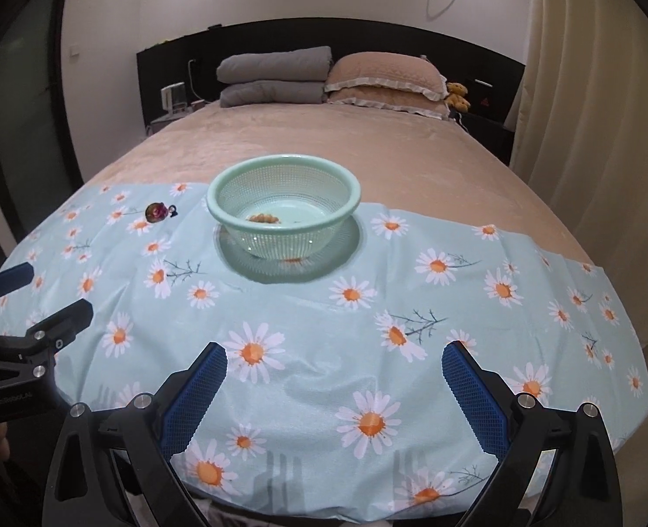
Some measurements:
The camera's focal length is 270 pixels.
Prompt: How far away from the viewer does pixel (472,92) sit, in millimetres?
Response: 1365 millimetres.

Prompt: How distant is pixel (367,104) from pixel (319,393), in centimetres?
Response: 146.1 centimetres.

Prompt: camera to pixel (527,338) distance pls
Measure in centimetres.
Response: 25.0 centimetres.

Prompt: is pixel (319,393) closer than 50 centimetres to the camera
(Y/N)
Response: Y.

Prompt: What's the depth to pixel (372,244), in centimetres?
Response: 37.9 centimetres.

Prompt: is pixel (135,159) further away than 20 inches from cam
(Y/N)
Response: Y.

